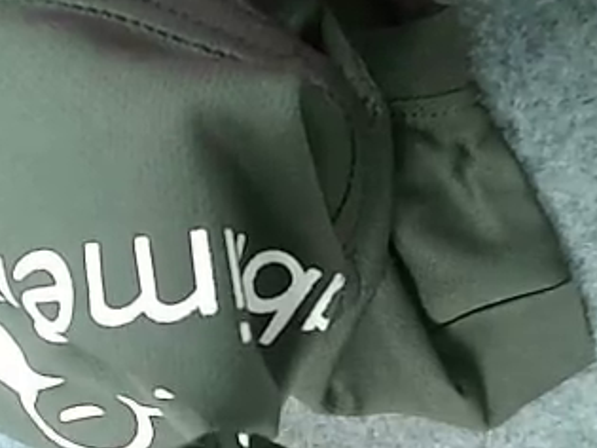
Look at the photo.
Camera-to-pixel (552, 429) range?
21.8 centimeters

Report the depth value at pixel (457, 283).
20.1 centimeters

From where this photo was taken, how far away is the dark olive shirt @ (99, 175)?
13.0 centimeters

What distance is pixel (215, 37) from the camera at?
15.1 centimeters

